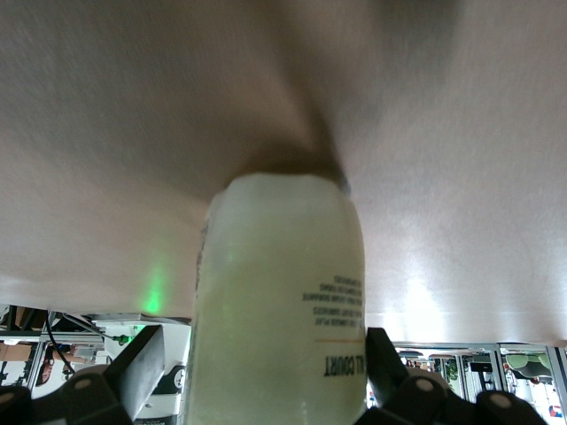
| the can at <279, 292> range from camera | 117 mm |
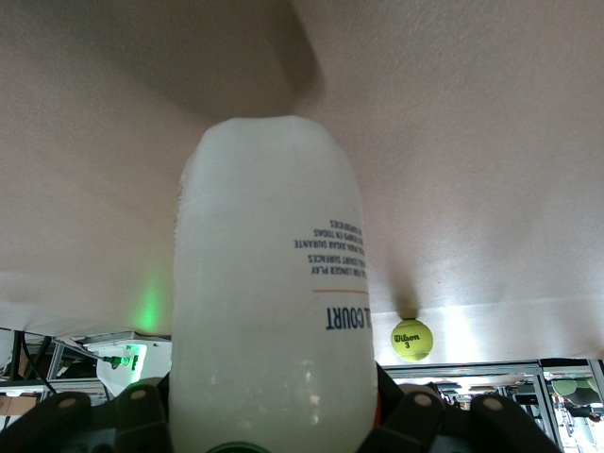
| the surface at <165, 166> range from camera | 218 mm |
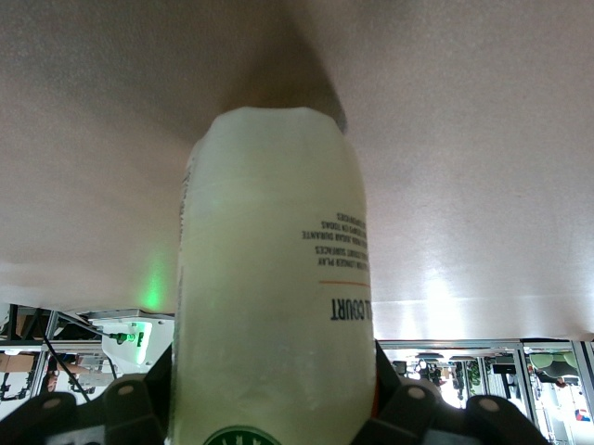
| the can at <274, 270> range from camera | 104 mm |
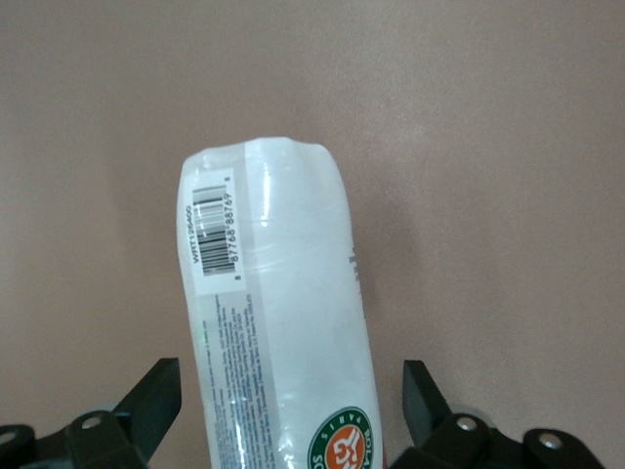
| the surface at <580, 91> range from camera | 183 mm |
